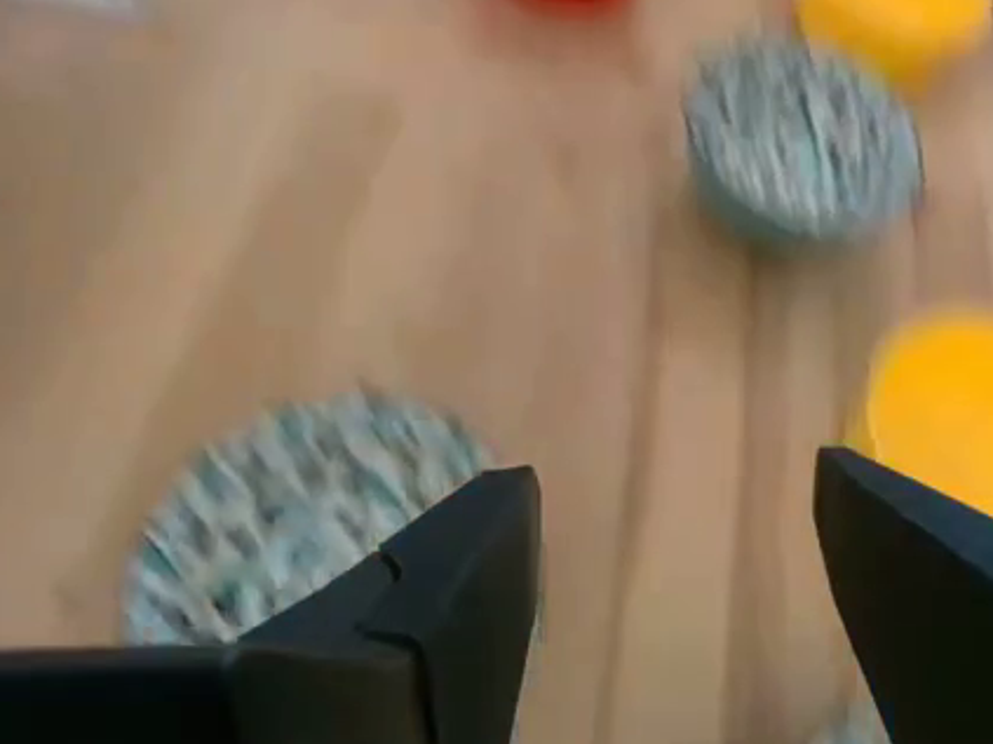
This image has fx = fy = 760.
Q: Give me the range from the camera to the yellow bowl near x=987, y=418. Measure in mm.
A: 349
Q: Can you confirm the yellow bowl near x=987, y=418 lies to the right of the end effector? Reply YES or NO.
A: YES
